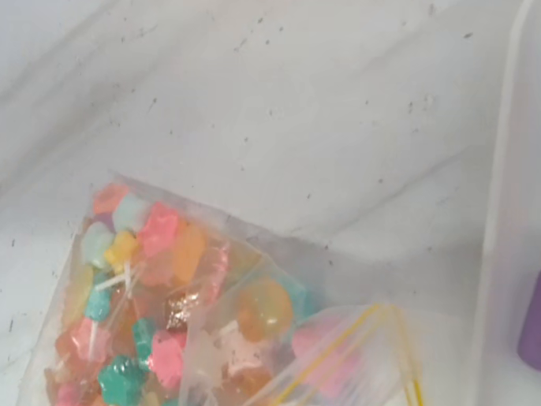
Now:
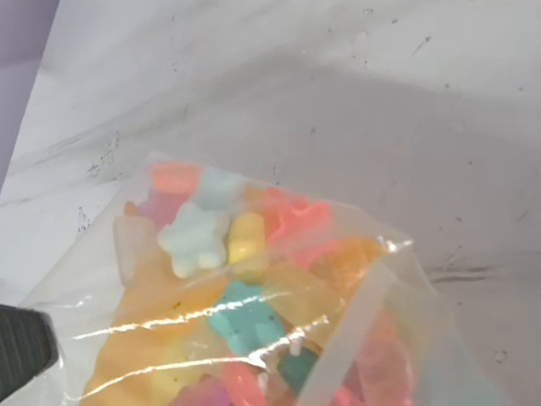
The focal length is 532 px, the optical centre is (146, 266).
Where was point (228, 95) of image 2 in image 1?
[29, 170]
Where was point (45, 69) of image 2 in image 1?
out of view
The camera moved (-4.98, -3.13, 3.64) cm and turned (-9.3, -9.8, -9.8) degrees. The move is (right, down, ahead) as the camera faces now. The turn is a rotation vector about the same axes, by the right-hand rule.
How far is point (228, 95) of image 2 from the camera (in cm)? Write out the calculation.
Same point in image 1: (29, 170)
Lens distortion: small, but non-square pixels can throw off triangulation
Depth by eye: about 31.3 cm
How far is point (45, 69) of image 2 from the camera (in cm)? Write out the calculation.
Same point in image 1: out of view, so can't triangulate
Depth by eye: about 51.6 cm
